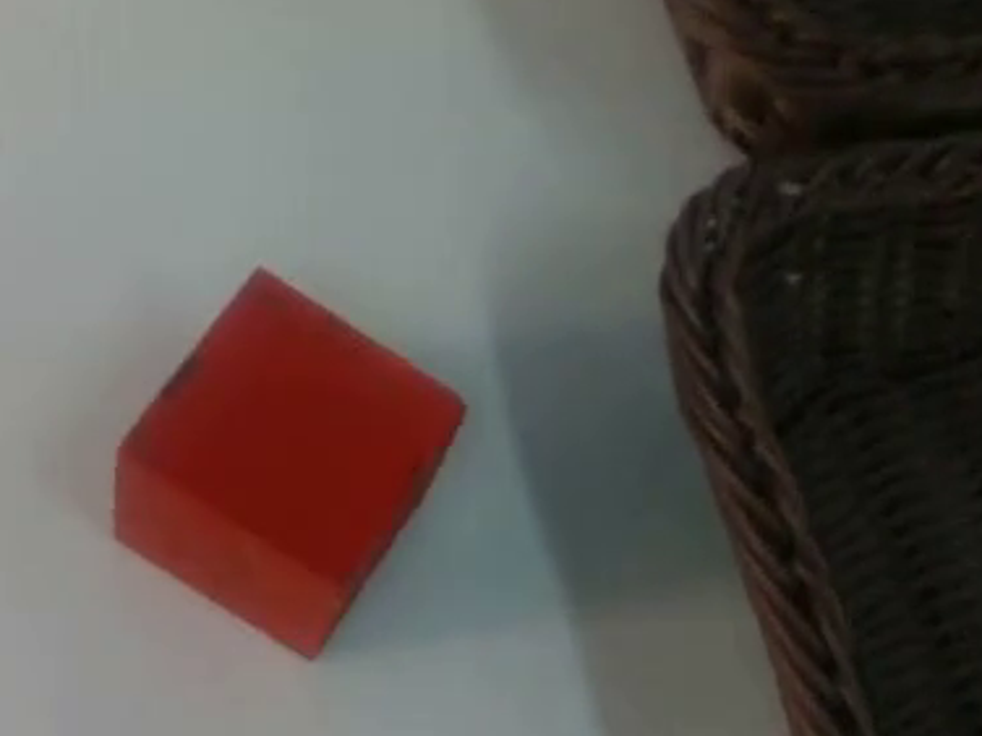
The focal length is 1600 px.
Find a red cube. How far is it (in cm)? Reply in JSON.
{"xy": [293, 439], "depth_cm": 30.4}
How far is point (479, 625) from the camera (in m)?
0.35
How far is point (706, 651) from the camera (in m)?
0.37
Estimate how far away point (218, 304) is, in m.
0.36
